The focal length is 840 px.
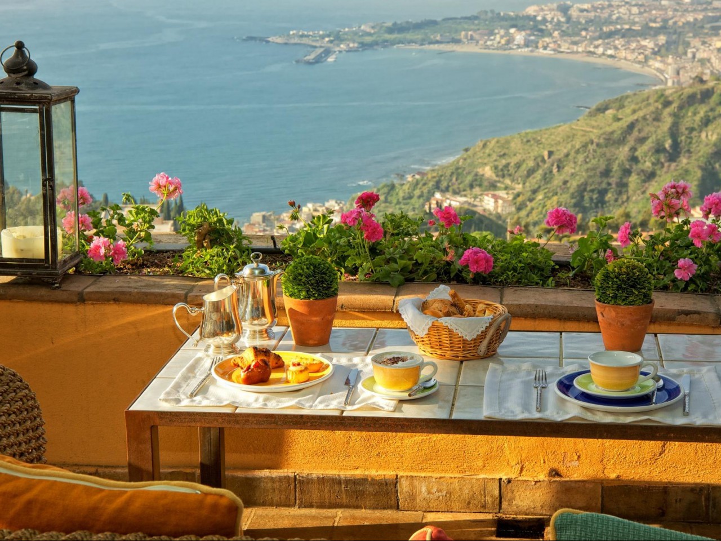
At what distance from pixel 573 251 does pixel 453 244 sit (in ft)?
1.71

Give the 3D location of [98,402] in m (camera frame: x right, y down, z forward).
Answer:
(-0.87, 0.43, 2.79)

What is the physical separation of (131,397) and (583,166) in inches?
502

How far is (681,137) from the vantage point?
1550 cm

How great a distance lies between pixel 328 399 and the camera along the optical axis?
1679 millimetres

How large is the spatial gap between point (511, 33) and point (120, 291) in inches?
815

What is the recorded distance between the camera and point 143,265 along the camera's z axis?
3.11 meters

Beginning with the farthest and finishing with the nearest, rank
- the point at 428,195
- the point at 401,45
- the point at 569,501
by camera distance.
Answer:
the point at 401,45 → the point at 428,195 → the point at 569,501

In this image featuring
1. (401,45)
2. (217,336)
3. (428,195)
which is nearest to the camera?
(217,336)

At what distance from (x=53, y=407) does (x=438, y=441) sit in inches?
50.4

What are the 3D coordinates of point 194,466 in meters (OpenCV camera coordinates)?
(-0.55, 0.65, 2.80)

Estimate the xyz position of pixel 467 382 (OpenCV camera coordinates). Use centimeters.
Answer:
(22, 24, 178)

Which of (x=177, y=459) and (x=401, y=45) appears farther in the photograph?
(x=401, y=45)

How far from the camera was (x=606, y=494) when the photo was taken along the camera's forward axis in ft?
8.56

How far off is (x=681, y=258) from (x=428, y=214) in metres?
7.18

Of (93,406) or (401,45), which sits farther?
(401,45)

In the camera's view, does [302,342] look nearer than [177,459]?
Yes

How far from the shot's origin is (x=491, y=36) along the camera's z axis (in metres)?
22.6

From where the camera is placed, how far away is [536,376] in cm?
177

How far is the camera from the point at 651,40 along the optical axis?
2081 cm

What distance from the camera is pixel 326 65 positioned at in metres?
24.9

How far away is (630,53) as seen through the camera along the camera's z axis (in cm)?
2133

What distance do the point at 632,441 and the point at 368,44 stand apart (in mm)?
20491
